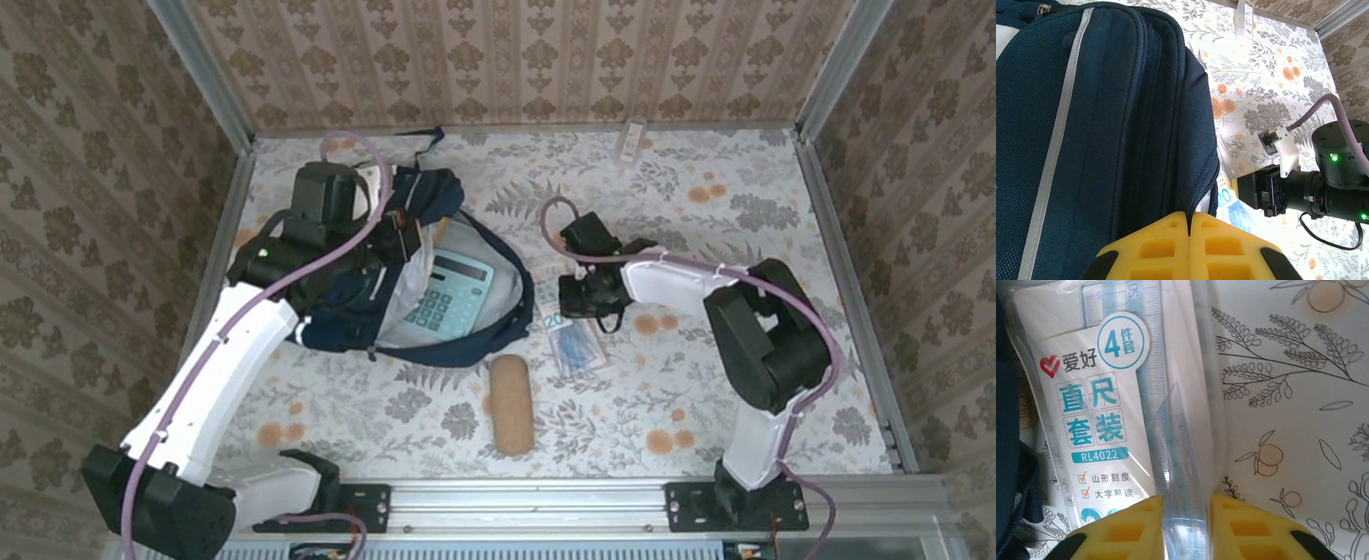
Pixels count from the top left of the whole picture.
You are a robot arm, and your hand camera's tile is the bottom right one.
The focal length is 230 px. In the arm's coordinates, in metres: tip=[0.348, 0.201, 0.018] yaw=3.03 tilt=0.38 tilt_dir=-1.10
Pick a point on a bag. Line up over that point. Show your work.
Bag: at (1005, 473)
Going straight down, the gripper lands at: (1188, 503)
Gap right in the picture ≈ -0.067 m
Gap up in the picture ≈ 0.018 m
Picture right, in the arm's axes = (cos(yaw), sin(yaw)) = (cos(3.03), sin(3.03)) = (-0.994, 0.111)
Picture up, in the arm's axes = (-sin(yaw), cos(yaw)) = (-0.111, -0.994)
Move = gap right × picture right + gap up × picture up = -0.067 × (-0.994, 0.111) + 0.018 × (-0.111, -0.994) = (0.065, -0.025) m
Goal = tip + move = (0.348, 0.201) + (0.065, -0.025) = (0.413, 0.176) m
Length of the move = √(0.065² + (-0.025)²) = 0.070 m
Lined up before moving (within 0.02 m)? 0.070 ≥ 0.02, so no
